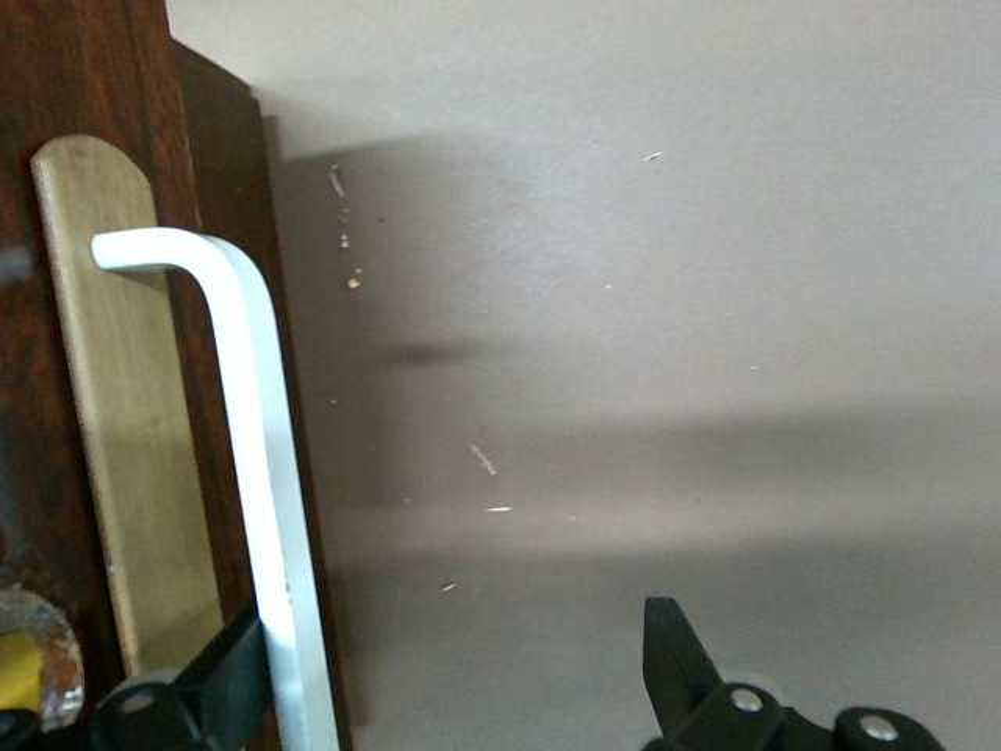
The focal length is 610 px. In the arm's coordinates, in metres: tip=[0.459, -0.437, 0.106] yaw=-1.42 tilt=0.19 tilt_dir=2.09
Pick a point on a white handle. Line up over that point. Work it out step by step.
White handle: pixel (235, 288)
Where the gripper would land: (527, 480)
Offset right in the image: about -0.039 m
Offset up in the image: about 0.088 m
Image right, in the arm's axes = (cos(yaw), sin(yaw)) = (cos(-1.42), sin(-1.42)) = (0.150, -0.989)
Image up, in the arm's axes = (-sin(yaw), cos(yaw)) = (0.989, 0.150)
Move = offset right * image right + offset up * image up = -0.039 * (0.150, -0.989) + 0.088 * (0.989, 0.150) = (0.081, 0.052) m
Target = tip + move = (0.459, -0.437) + (0.081, 0.052) = (0.540, -0.385) m
Distance to move = sqrt(0.081^2 + 0.052^2) = 0.096 m
Lined up before moving (within 0.02 m)? 0.096 >= 0.02, so no
